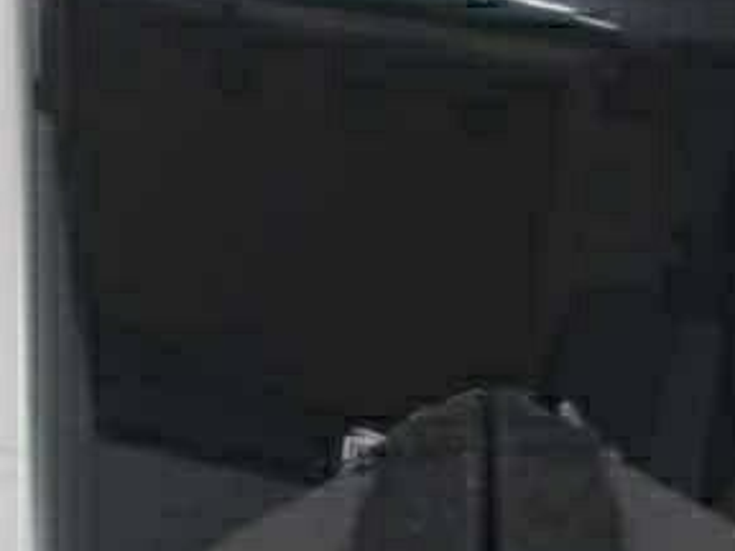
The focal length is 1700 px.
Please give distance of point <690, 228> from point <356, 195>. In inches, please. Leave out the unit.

4.3

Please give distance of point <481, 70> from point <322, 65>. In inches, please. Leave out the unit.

2.0

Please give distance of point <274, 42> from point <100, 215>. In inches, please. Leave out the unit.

3.5

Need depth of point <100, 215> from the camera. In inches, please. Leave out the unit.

23.1

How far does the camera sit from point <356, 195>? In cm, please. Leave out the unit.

55.3

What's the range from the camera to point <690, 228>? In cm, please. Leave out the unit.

52.6

